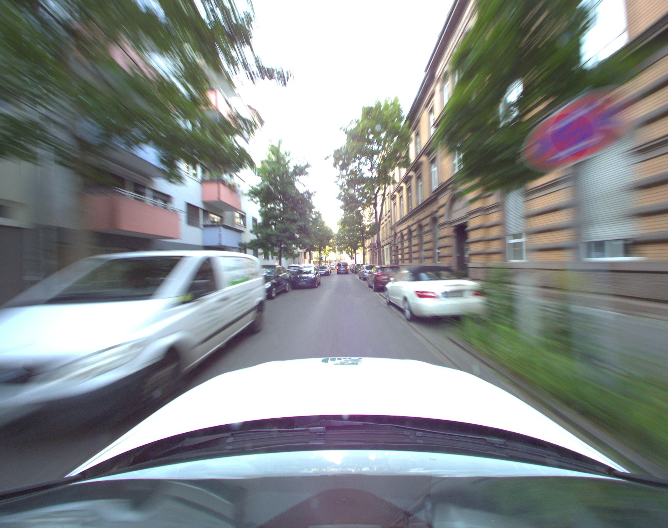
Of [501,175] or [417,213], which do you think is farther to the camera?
[417,213]

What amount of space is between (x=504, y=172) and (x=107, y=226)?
10.8 m

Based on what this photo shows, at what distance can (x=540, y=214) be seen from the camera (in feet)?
26.6

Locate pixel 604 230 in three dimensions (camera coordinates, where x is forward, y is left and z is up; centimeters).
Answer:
(650, -691, 83)

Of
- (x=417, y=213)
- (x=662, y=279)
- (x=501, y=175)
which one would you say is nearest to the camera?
(x=501, y=175)

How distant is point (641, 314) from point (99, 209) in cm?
1480

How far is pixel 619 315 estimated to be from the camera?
217 inches

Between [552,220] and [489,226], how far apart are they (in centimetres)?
342

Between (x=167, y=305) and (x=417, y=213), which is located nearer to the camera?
(x=167, y=305)

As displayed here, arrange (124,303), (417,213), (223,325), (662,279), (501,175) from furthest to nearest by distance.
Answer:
(417,213) → (662,279) → (223,325) → (501,175) → (124,303)

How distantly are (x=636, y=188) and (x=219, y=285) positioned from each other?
886 centimetres

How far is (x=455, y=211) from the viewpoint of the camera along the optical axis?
14276 millimetres

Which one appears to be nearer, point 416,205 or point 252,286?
point 252,286

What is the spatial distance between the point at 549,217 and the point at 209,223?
17.2 m

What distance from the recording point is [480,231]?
11.3 meters

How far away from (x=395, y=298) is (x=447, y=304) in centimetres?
246

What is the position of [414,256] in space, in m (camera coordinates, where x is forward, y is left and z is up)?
(22.76, -6.86, 0.56)

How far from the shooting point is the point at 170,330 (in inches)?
111

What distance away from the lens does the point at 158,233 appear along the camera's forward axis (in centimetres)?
984

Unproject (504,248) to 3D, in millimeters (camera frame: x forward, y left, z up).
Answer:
(10309, -6843, 552)

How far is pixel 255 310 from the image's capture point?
570 centimetres

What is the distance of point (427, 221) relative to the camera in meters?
18.7

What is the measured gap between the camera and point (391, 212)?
106 feet
